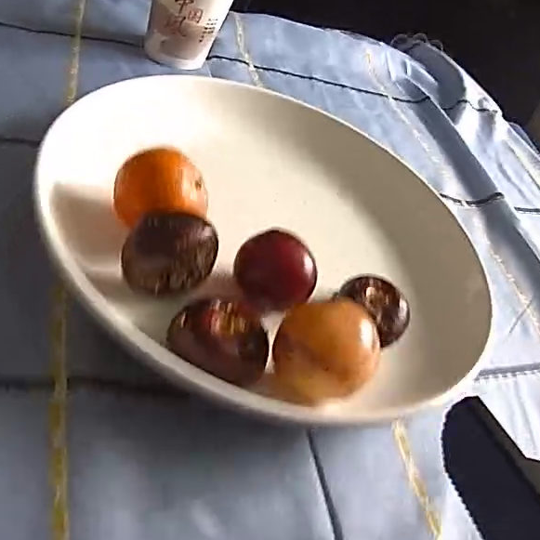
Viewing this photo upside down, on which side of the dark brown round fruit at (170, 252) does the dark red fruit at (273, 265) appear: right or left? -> left
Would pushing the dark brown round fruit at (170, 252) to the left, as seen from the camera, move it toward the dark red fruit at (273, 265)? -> no
